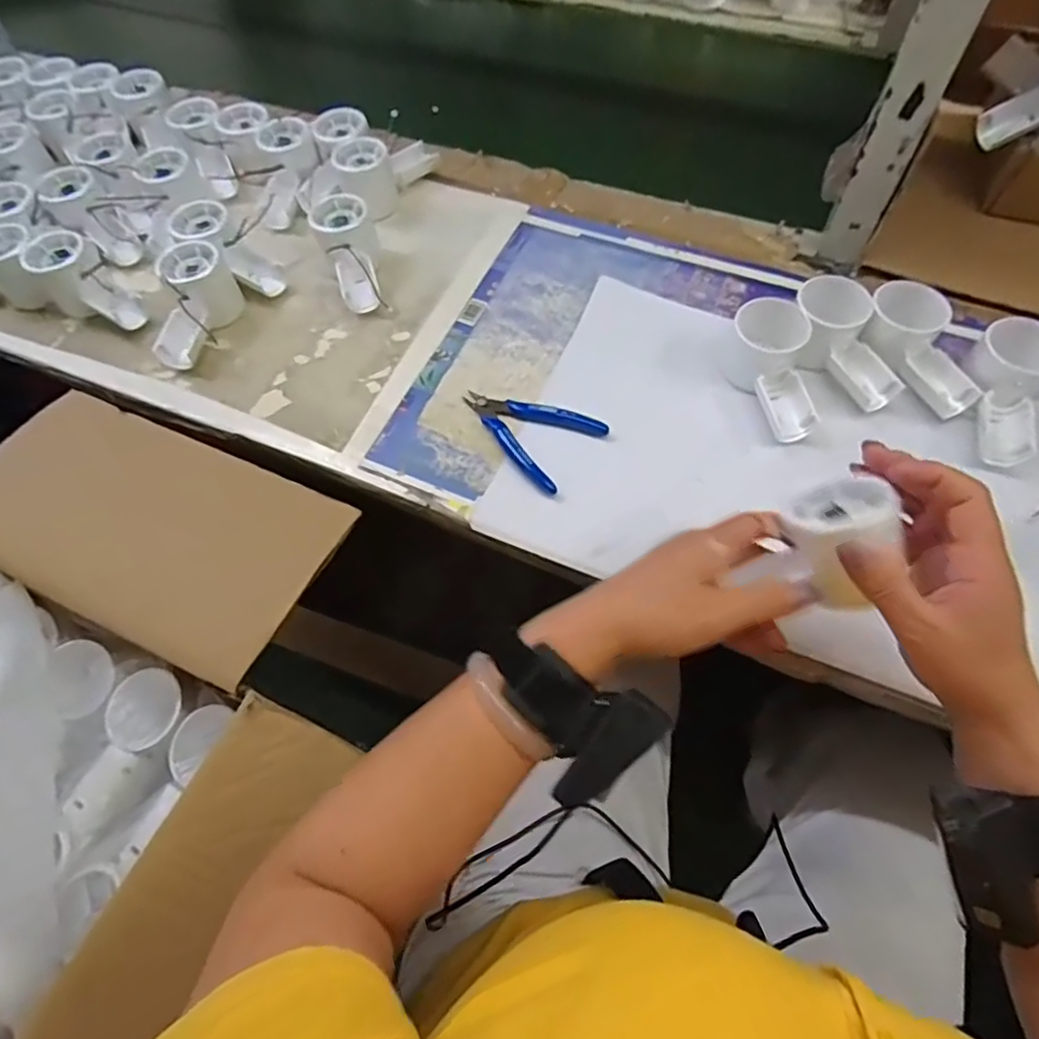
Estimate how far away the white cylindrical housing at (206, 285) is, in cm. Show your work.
Opposite edges: (170, 246), (240, 316)
True size ≈ 9.3 cm
Size in pixels = √((240 - 170)² + (316 - 246)²) = 99 px
Focal length ≈ 610 px
Depth = focal length × true size / size in pixels = 610 × 9.3 / 99 = 57.3 cm
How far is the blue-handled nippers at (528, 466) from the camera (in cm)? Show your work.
Opposite edges: (464, 397), (608, 434)
True size ≈ 12.4 cm
Size in pixels = √((608 - 464)² + (434 - 397)²) = 149 px
Depth = focal length × true size / size in pixels = 610 × 12.4 / 149 = 50.8 cm
